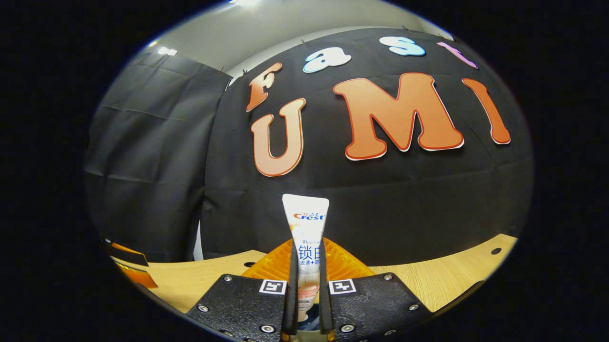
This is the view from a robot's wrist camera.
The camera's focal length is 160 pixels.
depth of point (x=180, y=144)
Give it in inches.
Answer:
about 21.6 in
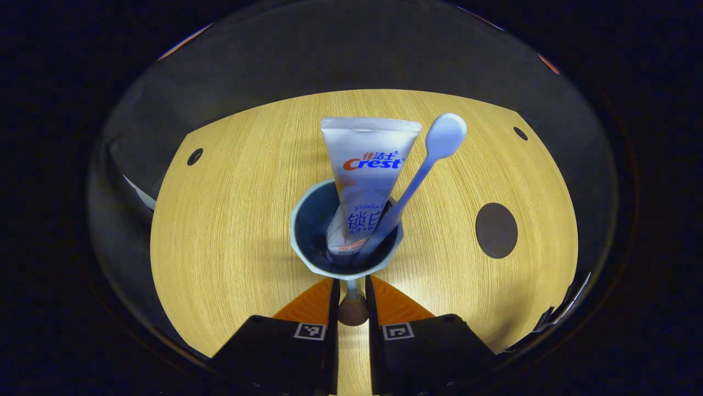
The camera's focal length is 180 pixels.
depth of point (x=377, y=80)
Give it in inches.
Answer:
about 12.5 in
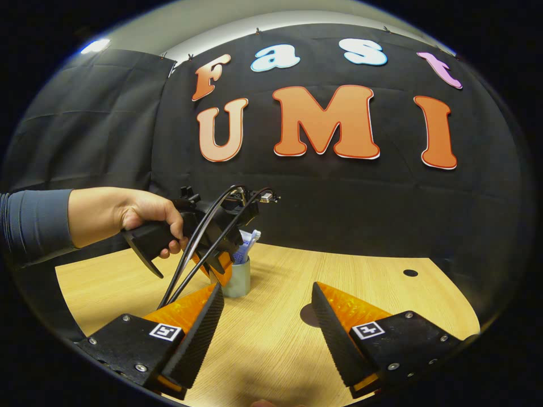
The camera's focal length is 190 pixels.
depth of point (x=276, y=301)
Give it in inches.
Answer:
about 14.7 in
